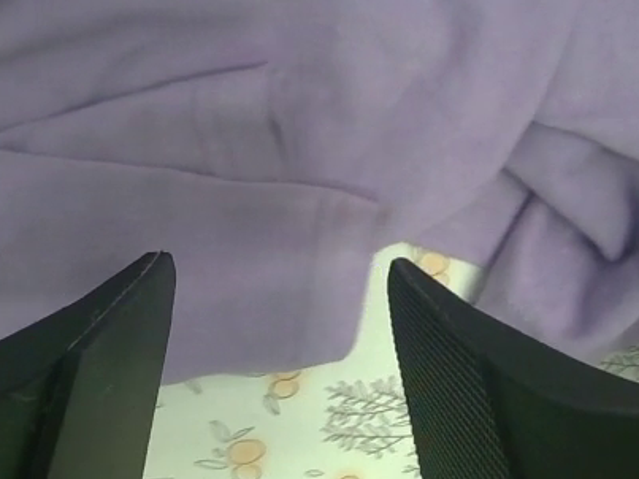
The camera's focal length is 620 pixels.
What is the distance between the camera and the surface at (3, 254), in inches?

7.1

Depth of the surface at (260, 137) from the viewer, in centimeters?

18.2

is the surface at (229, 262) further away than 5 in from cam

Yes

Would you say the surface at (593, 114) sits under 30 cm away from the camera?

Yes

